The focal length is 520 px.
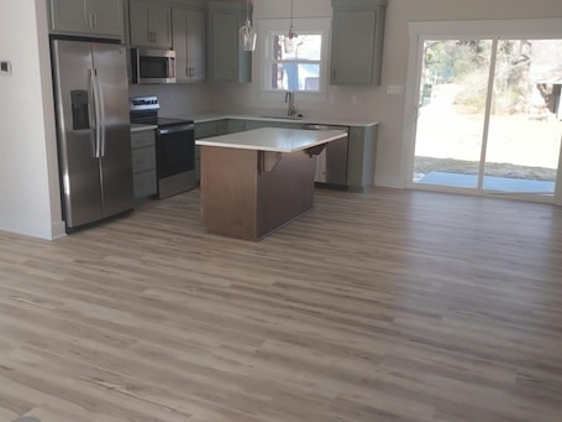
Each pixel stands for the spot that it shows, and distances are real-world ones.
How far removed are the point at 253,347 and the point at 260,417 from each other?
2.08ft

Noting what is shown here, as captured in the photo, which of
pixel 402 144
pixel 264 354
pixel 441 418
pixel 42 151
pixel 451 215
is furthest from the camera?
pixel 402 144

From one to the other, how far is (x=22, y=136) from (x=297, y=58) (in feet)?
13.9

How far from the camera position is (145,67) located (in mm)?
6131

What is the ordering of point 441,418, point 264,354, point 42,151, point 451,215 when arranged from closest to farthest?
point 441,418
point 264,354
point 42,151
point 451,215

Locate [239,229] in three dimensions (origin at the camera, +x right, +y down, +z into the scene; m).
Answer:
(-0.40, 0.17, 4.89)

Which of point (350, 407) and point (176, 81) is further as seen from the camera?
point (176, 81)

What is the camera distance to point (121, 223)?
17.4ft

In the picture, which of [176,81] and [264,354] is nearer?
[264,354]

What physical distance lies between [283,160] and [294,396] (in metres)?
2.91

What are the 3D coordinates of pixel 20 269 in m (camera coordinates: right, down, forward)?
(-2.05, 0.46, 4.03)

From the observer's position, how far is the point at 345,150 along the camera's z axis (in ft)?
22.6

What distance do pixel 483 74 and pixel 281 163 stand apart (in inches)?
129

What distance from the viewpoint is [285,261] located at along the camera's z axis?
172 inches

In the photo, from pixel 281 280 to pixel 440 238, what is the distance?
76.2 inches

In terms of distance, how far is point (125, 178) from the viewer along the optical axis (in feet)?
17.6

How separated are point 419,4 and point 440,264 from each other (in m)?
3.88

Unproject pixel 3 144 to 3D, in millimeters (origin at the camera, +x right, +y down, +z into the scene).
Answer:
(-2613, -627, 4802)

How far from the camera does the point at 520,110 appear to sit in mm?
6611

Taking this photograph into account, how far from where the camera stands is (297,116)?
24.6 feet

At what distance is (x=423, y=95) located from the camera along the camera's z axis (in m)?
7.05

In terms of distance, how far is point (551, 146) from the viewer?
659 cm

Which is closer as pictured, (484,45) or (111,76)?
(111,76)
